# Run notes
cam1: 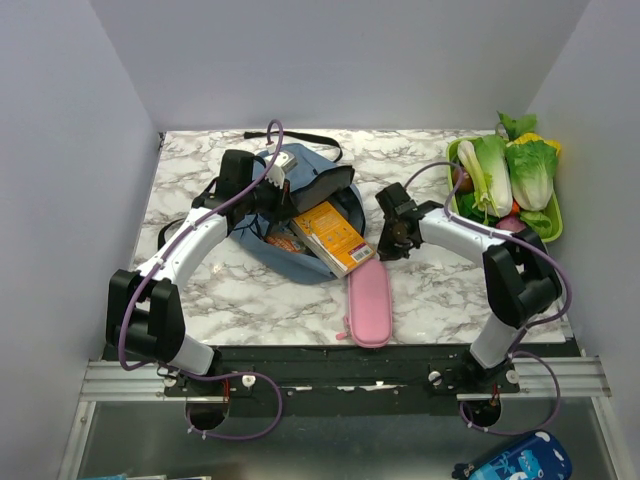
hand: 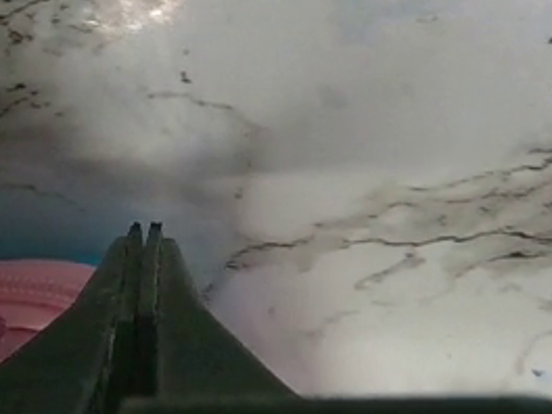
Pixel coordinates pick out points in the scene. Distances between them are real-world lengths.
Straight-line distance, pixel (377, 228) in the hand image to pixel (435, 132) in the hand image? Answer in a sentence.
The distance of pixel (377, 228) in the hand image from pixel (435, 132) in the hand image is about 1.0 inches.
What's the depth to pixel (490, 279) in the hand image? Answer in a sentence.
The depth of pixel (490, 279) in the hand image is 6.8 inches.
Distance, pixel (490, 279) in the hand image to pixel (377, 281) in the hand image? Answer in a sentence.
As the crow flies, pixel (490, 279) in the hand image to pixel (377, 281) in the hand image is 0.9 inches.
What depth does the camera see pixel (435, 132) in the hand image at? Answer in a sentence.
The depth at pixel (435, 132) in the hand image is 6.1 inches.
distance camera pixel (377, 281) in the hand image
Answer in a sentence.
Pixel (377, 281) in the hand image appears at a camera distance of 7.0 inches.
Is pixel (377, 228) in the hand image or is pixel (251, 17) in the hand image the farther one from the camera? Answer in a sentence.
Of pixel (377, 228) in the hand image and pixel (251, 17) in the hand image, the one sitting further away is pixel (377, 228) in the hand image.
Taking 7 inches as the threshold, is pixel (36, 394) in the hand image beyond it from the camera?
no
